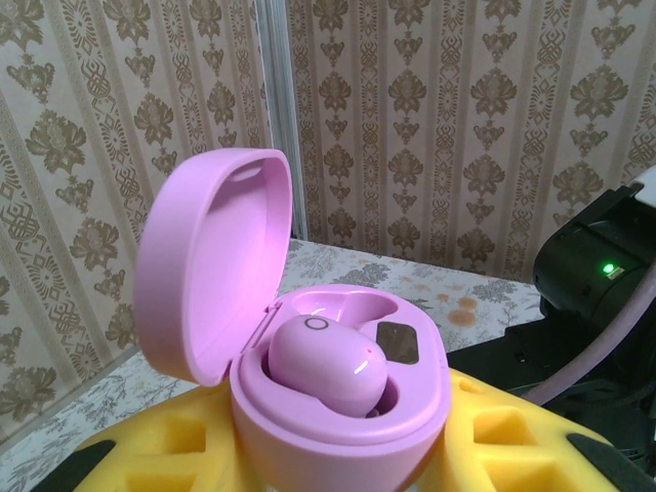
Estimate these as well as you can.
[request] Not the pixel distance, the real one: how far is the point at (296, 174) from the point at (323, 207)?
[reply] around 0.091 m
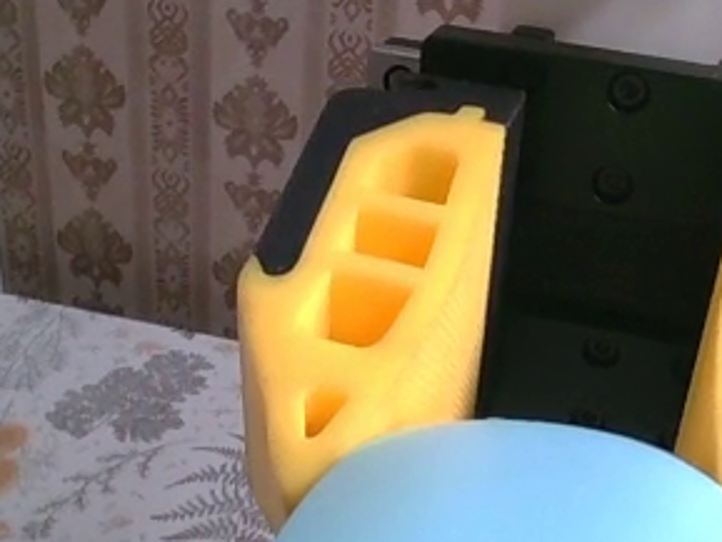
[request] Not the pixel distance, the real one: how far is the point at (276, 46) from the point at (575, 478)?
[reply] around 0.698 m
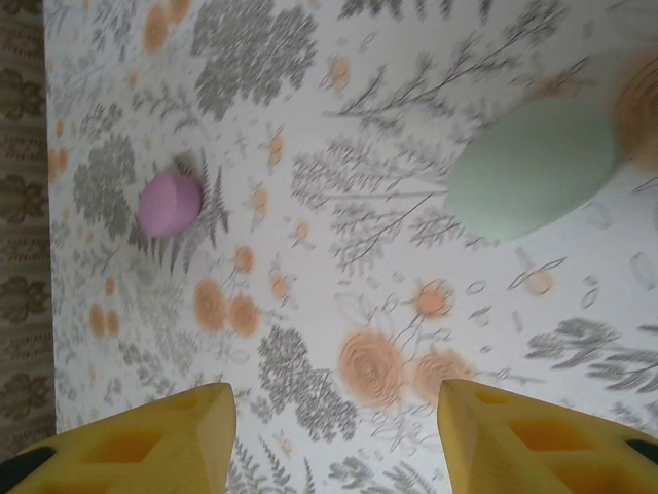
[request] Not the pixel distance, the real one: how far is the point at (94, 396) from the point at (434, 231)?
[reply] around 0.455 m
